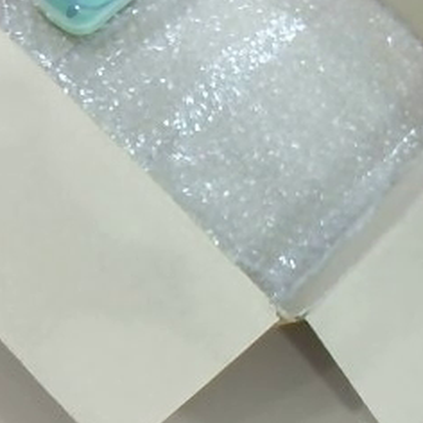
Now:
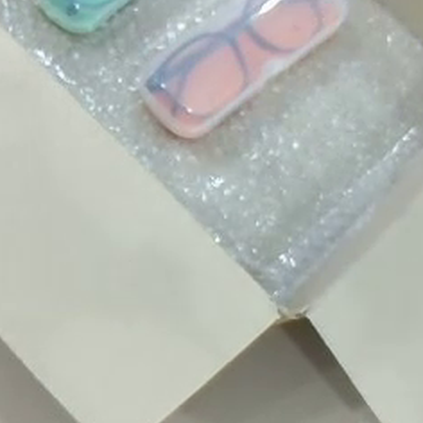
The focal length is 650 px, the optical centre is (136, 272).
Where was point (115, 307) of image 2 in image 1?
[115, 309]
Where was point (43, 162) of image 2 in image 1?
[43, 163]
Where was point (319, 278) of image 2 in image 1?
[319, 280]
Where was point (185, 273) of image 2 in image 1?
[184, 275]
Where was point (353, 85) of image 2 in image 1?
[353, 86]
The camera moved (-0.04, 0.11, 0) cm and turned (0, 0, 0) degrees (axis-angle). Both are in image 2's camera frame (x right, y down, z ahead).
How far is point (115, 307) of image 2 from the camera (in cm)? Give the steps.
Same point in image 1: (115, 309)
Lens distortion: small
Corrected for the turn = (115, 309) rotated by (0, 0, 0) degrees = (115, 309)
Shift in y = 309 - 307 = 2 px, too small to triangulate
Depth ≈ 34.4 cm
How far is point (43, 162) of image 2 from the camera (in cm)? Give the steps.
Same point in image 1: (43, 163)
Lens distortion: small
Corrected for the turn = (43, 163) rotated by (0, 0, 0) degrees = (43, 163)
Shift in y = 163 - 162 = 1 px, too small to triangulate
Depth ≈ 34.4 cm
